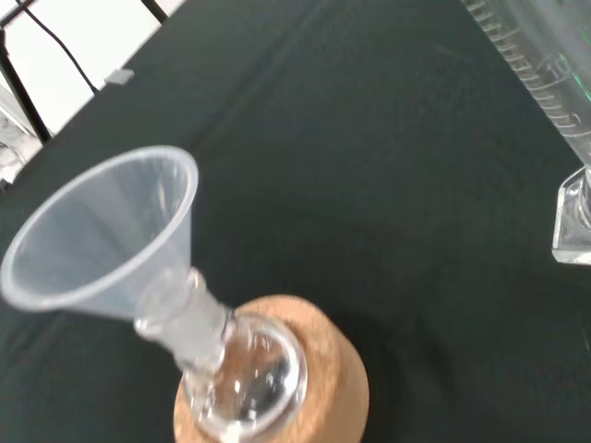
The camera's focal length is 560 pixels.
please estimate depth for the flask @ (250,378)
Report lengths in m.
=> Its depth is about 0.218 meters.
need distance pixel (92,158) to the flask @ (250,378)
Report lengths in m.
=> Just about 0.365 meters.
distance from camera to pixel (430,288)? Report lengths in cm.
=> Its depth is about 25.7 centimeters.
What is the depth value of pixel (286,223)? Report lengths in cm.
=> Somewhere near 33.3 centimeters.
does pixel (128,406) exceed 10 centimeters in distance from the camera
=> yes
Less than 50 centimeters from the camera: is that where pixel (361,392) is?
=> yes
